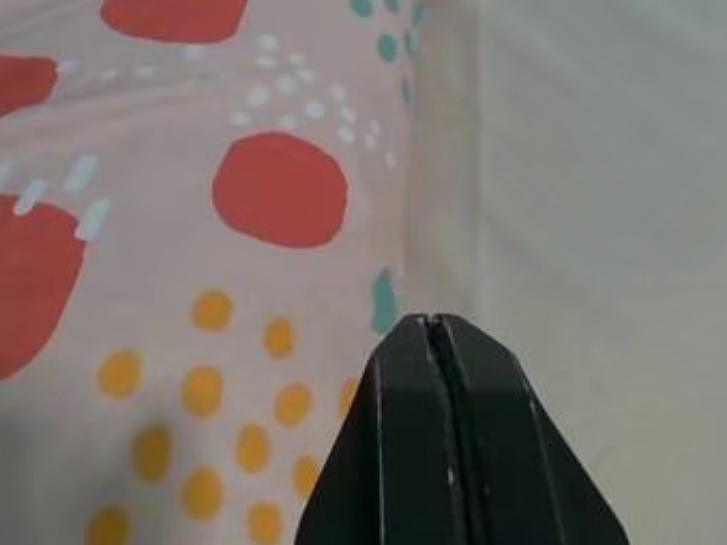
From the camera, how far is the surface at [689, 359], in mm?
It's roughly 387mm from the lens.
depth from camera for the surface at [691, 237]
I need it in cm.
Around 42.4cm.
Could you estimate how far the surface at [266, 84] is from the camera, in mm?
It's roughly 349mm from the lens.
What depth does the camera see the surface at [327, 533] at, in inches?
The depth is 3.0in.
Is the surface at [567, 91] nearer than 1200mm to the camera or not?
yep
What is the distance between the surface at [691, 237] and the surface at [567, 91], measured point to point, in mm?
My estimate is 111mm.
